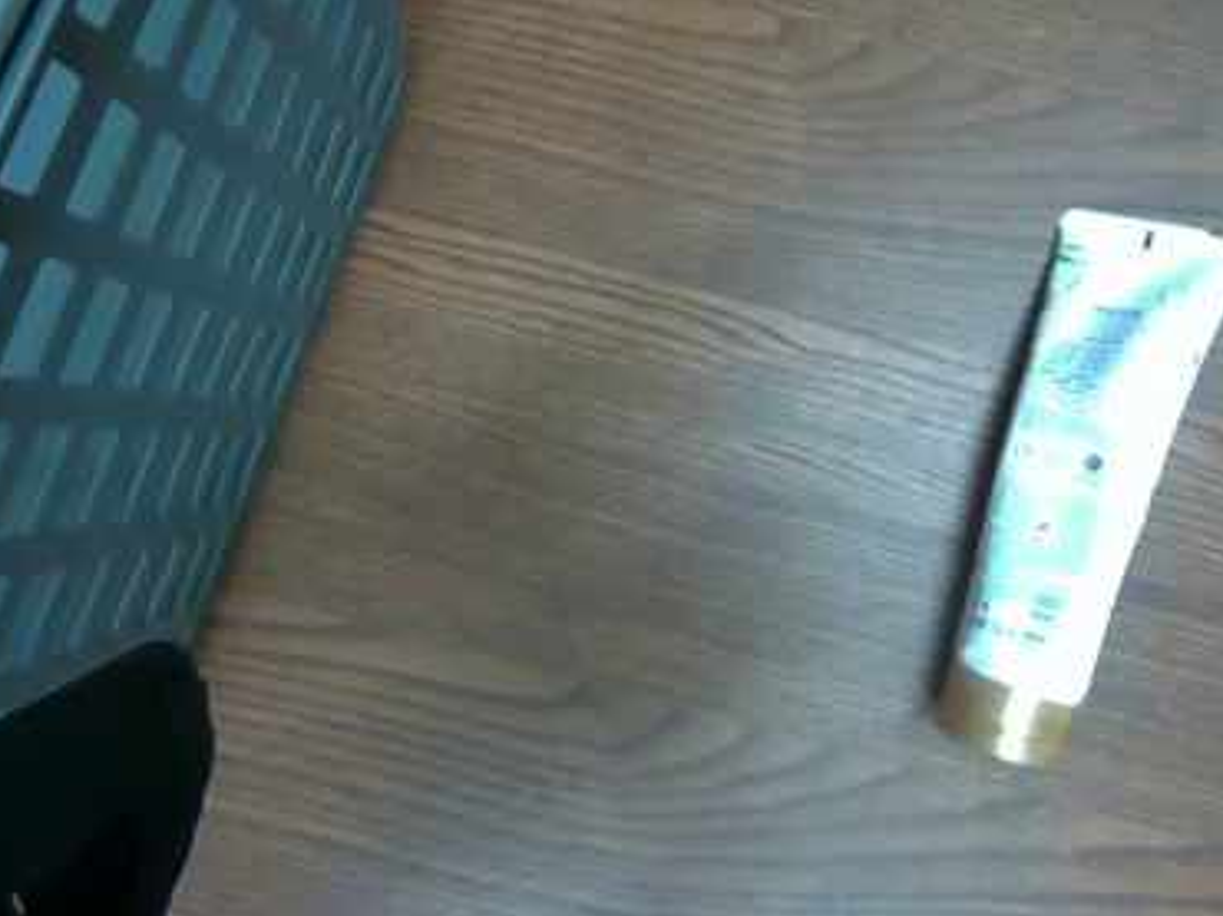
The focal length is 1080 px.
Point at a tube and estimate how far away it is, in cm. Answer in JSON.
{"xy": [1145, 276], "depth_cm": 42.4}
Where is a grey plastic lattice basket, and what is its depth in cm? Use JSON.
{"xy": [51, 21], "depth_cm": 19.0}
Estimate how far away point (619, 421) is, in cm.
43.7
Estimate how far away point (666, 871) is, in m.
0.414
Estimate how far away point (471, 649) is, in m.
0.424
